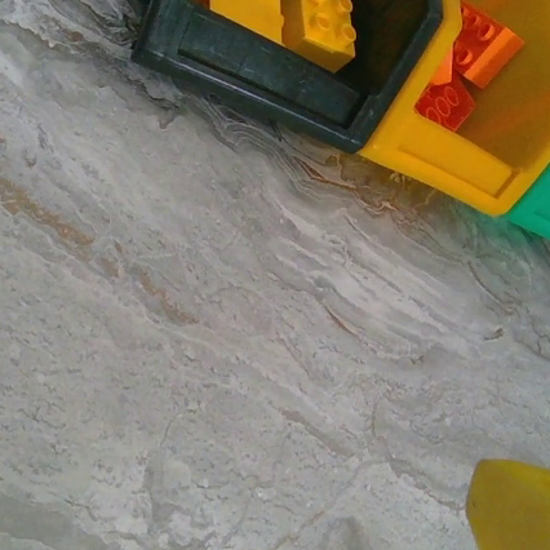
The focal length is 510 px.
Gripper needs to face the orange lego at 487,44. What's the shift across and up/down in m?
0.162 m to the right, then 0.079 m up
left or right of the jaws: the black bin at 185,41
Left
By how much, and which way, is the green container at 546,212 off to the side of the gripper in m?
0.208 m to the right
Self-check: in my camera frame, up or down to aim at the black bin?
Up
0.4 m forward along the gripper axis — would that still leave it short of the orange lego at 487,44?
No
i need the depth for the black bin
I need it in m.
0.196 m
